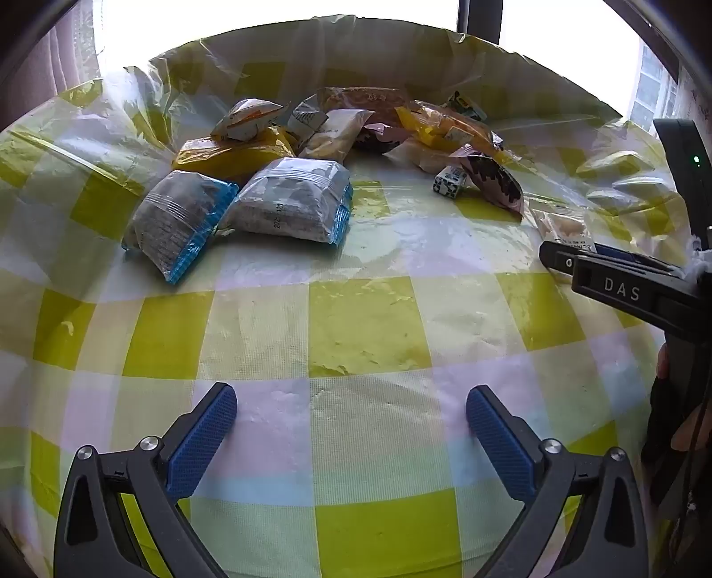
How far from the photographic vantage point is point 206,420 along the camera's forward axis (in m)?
0.081

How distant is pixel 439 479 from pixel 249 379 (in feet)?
0.309

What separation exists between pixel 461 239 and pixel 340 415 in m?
0.137

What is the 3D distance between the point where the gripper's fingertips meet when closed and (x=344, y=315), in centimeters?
3.1

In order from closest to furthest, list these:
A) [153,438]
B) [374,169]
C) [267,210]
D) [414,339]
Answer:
[153,438] → [414,339] → [267,210] → [374,169]

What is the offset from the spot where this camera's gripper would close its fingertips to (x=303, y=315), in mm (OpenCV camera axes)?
(-24, -30, 7)

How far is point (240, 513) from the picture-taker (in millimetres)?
82

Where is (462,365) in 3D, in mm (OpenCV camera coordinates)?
(53, 28, 121)

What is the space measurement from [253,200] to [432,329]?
12.9 cm

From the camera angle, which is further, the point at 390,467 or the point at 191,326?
the point at 191,326

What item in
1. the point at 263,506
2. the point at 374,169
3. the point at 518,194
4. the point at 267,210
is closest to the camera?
the point at 263,506

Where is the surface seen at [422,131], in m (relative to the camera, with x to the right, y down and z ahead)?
(0.065, -0.160, 0.209)

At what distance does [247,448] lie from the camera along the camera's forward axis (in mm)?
99

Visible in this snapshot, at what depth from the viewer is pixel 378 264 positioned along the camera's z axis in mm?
158

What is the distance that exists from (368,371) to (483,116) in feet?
1.037

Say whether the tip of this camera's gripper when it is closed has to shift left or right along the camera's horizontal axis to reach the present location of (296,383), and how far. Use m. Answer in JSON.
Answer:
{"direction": "left", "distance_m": 0.024}

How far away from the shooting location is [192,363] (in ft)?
0.395

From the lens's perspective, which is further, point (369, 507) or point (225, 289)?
point (225, 289)

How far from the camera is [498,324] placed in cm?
13.4

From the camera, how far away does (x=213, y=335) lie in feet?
0.426

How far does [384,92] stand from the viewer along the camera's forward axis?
0.801 feet

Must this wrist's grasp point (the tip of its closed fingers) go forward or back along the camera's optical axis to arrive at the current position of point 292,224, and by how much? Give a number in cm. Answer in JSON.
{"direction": "forward", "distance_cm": 2.5}

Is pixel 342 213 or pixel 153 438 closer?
pixel 153 438

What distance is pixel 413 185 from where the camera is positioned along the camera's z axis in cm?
21.3

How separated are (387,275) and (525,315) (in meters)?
0.086

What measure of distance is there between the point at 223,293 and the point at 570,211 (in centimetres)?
33.1

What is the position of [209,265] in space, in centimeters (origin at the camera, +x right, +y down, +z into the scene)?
(-9.2, -2.7, 15.9)
